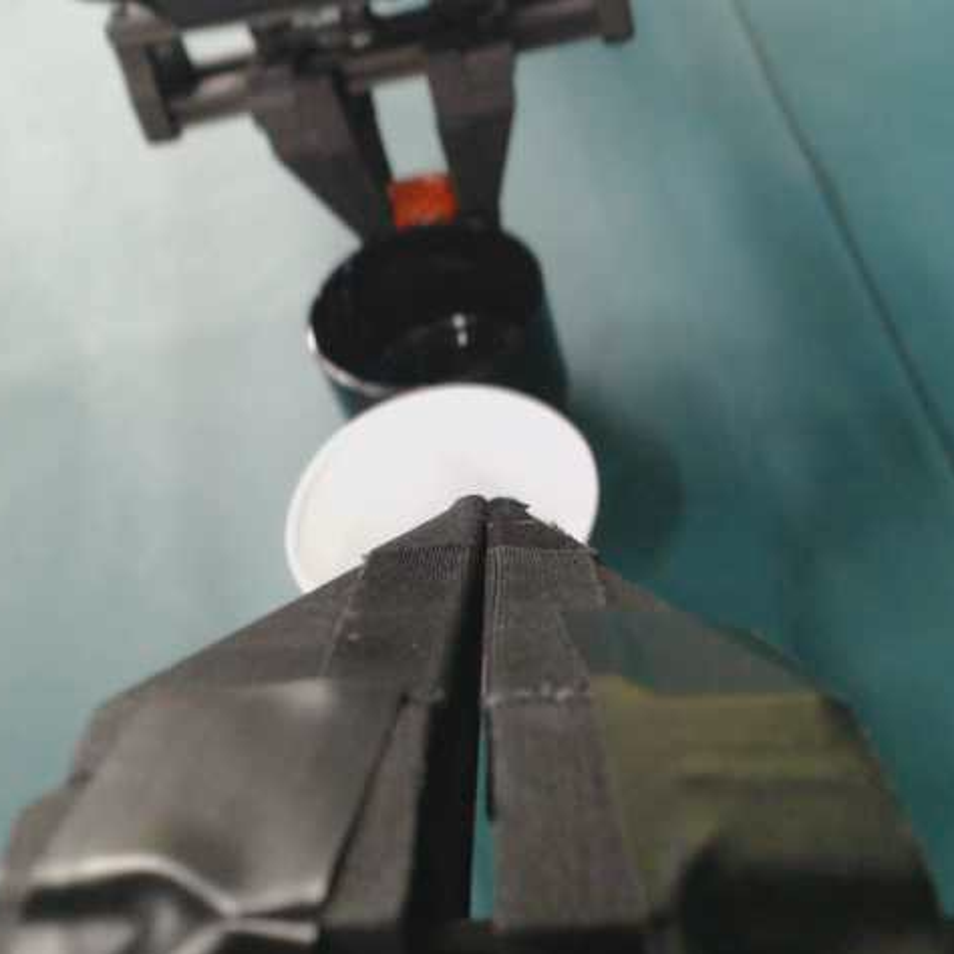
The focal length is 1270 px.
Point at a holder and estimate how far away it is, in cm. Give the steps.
Pixel: (435, 325)
Edges: (313, 302), (548, 314)
Size in pixels = √((548 - 313)² + (314 - 302)²) = 235 px
Actual size ≈ 7.3 cm
Distance from the camera = focal length · actual size / size in pixels = 1270 · 7.3 / 235 = 39.5 cm
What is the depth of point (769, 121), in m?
0.487
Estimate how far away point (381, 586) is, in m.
0.091
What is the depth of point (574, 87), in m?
0.516
